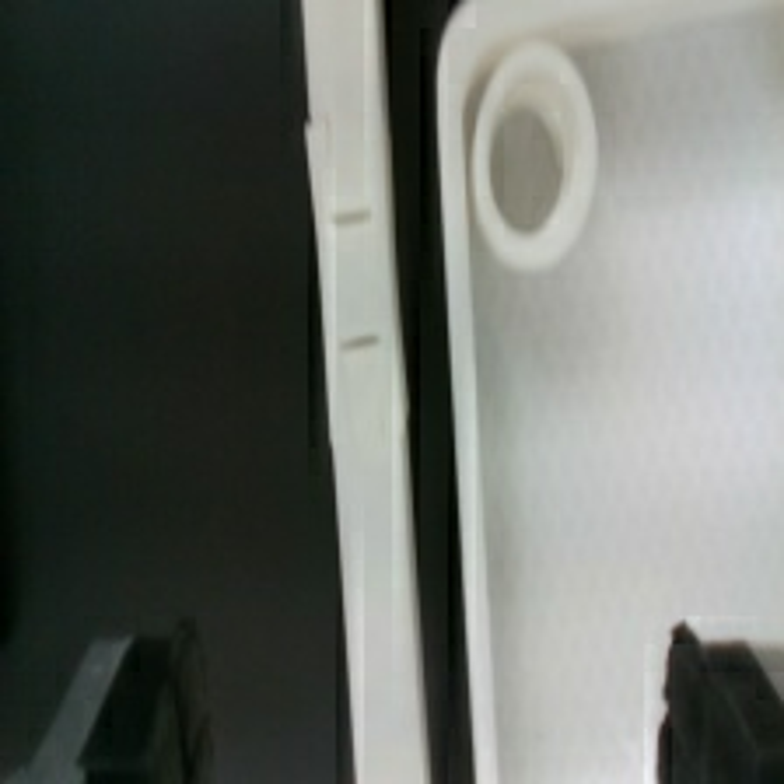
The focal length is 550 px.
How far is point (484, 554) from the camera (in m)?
0.185
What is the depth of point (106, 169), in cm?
18.9
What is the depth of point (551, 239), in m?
0.167
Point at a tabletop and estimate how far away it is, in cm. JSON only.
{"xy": [614, 456], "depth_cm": 18.1}
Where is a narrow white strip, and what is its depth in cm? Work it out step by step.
Location: (351, 421)
Edges: (330, 394), (404, 389)
Size in the image = √((404 - 330)² + (394 - 389)²) = 74 px
Real size ≈ 2.1 cm
Distance = focal length · real size / size in the image = 550 · 2.1 / 74 = 15.6 cm
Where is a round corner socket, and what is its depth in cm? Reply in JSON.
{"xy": [533, 159], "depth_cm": 17.8}
